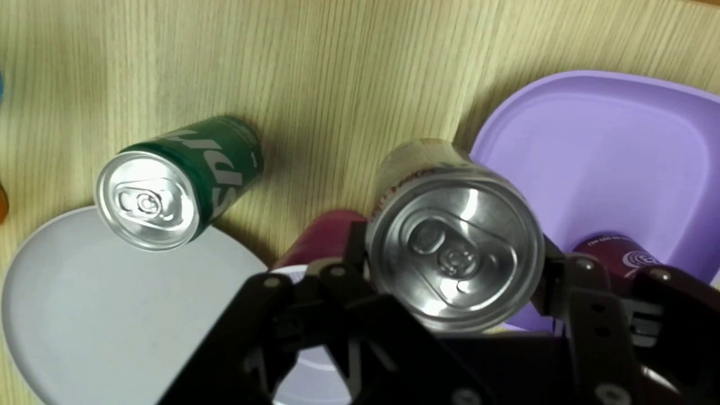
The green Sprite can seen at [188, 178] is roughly 5.6 cm across.
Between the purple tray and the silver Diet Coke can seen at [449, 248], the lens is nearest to the silver Diet Coke can.
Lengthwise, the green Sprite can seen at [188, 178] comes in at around 10.4 cm.
